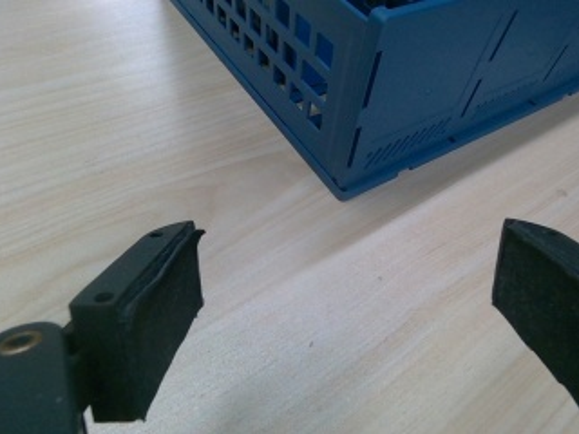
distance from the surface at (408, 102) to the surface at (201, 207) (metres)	0.110
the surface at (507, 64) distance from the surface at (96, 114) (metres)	0.228
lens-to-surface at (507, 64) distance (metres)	0.203
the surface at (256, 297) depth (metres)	0.170
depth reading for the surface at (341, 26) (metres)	0.149
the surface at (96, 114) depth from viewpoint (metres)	0.228
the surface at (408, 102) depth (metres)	0.176
